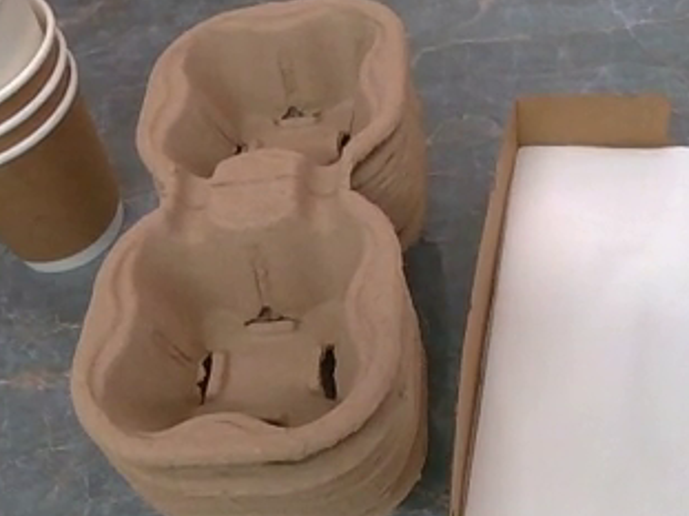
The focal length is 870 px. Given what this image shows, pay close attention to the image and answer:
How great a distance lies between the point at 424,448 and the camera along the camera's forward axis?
29.4 centimetres

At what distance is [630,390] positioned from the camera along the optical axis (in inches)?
12.21

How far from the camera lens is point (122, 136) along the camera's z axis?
49.6 cm

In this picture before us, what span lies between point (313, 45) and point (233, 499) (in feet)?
0.65

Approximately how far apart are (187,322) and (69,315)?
0.14 metres

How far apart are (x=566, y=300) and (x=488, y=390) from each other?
1.94 inches

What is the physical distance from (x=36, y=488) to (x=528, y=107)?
269mm

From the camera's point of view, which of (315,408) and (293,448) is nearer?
(293,448)

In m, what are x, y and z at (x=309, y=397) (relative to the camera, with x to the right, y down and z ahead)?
(-0.012, 0.048, 0.293)

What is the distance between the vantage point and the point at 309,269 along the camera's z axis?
305mm

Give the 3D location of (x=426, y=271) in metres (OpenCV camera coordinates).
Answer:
(0.037, 0.007, 0.399)

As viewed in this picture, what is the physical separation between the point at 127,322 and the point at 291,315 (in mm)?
62

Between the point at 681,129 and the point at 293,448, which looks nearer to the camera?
the point at 293,448

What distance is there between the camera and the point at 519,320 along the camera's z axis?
33.6 cm

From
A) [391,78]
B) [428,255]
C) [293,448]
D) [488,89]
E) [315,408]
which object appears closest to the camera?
[293,448]

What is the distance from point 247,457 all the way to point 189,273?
0.297ft

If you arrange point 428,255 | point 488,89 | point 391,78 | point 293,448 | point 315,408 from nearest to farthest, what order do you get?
point 293,448 < point 315,408 < point 391,78 < point 428,255 < point 488,89

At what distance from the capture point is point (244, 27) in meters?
0.37

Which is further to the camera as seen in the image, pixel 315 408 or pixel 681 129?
pixel 681 129

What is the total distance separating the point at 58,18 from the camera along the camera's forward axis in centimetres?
58.0

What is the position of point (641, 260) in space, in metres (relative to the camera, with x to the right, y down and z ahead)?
(0.115, 0.001, 0.345)

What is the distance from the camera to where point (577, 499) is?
0.29 m

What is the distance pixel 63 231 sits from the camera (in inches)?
16.85
